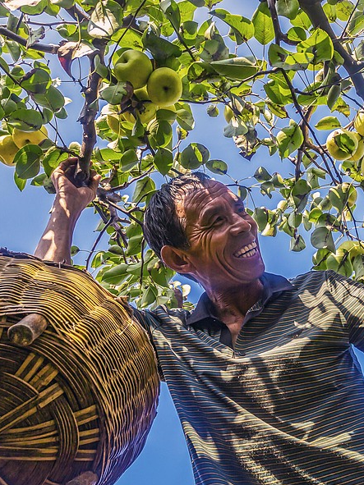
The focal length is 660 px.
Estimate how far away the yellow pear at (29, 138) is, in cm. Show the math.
Edge pixels: (12, 139), (46, 134)
Actual size ≈ 8.3 cm
Size in the image = √((46 - 12)² + (139 - 134)²) = 34 px
Distance = focal length · actual size / size in the image = 660 · 8.3 / 34 = 161.1 cm
